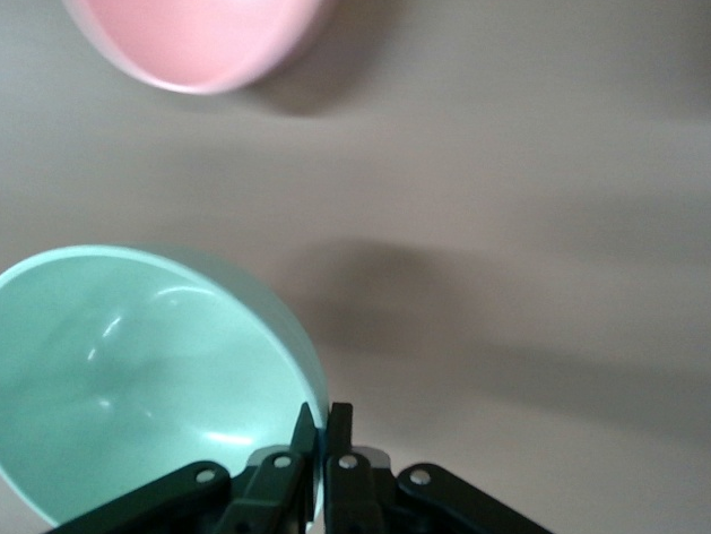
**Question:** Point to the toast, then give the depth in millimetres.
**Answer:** I don't see any toast in this image.

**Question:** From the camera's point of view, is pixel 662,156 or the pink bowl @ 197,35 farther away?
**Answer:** The pink bowl @ 197,35 sits farther back.

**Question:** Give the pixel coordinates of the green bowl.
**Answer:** 139,382

